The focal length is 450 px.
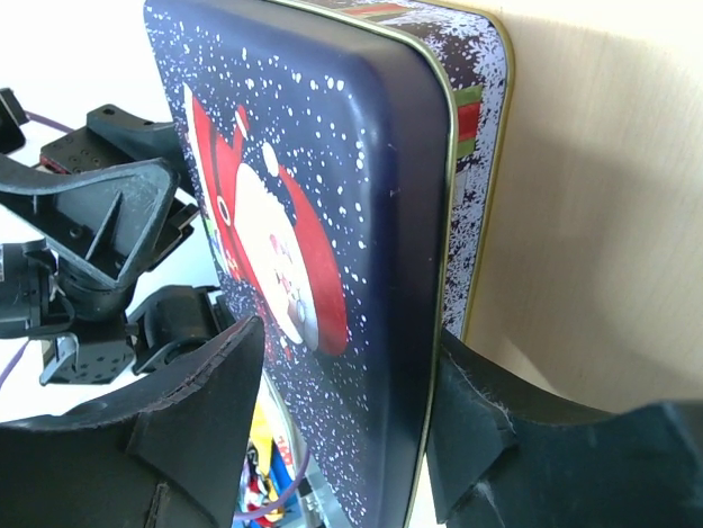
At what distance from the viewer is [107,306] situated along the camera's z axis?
13.66 inches

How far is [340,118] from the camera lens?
8.2 cm

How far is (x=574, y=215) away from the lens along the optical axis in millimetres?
106

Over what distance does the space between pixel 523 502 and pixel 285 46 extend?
95mm

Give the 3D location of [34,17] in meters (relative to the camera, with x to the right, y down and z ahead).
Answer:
(-0.354, -0.275, 0.493)

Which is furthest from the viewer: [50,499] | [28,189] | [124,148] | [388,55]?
[124,148]

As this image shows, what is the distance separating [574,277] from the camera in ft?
0.367

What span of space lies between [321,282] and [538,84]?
7.1cm

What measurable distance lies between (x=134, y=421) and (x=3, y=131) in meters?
0.293

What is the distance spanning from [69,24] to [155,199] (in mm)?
438

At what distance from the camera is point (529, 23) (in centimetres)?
10.0

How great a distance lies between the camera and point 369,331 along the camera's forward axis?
0.104 meters

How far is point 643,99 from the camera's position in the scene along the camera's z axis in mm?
83

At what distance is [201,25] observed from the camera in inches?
5.32

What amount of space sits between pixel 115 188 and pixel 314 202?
6.71 inches

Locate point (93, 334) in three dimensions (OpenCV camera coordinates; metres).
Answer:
(-0.210, 0.058, 0.358)

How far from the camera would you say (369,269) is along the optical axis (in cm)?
9.3

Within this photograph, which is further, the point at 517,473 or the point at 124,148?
the point at 124,148

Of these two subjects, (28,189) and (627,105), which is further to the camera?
(28,189)

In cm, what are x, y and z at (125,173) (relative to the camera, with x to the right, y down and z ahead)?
(-11.4, -4.5, 22.3)

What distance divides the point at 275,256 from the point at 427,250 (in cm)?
6.9

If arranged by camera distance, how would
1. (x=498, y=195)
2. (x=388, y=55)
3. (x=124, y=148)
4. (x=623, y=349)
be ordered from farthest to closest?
(x=124, y=148) > (x=498, y=195) > (x=623, y=349) > (x=388, y=55)

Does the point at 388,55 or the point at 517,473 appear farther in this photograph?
the point at 388,55
